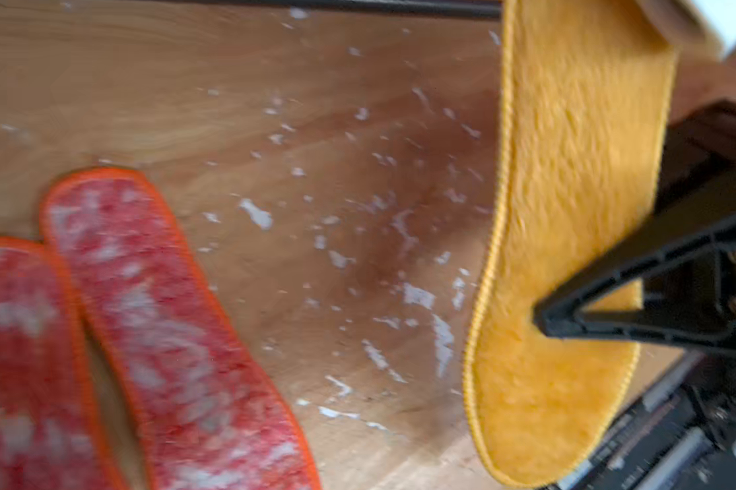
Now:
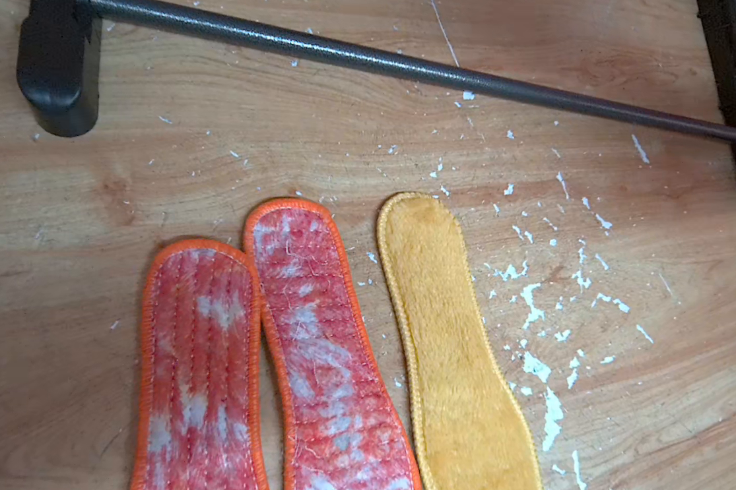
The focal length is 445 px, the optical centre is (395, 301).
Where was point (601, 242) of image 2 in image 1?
[472, 153]
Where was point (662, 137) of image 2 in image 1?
hidden
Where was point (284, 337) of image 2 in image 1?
[114, 328]
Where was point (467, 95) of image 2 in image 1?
[296, 13]
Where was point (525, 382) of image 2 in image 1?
[410, 314]
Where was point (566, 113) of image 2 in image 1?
[415, 17]
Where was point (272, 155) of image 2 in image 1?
[61, 121]
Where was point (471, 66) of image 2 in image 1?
out of view
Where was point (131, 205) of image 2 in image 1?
out of view
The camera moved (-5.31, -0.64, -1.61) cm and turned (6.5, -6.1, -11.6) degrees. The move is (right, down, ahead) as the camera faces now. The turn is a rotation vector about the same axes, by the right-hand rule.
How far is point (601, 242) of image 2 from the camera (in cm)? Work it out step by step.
In image 1: (472, 153)
Lens distortion: small, but non-square pixels can throw off triangulation
Estimated depth ≈ 34.8 cm
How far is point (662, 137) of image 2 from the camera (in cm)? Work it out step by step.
In image 1: hidden, so can't triangulate
Estimated depth ≈ 40.2 cm
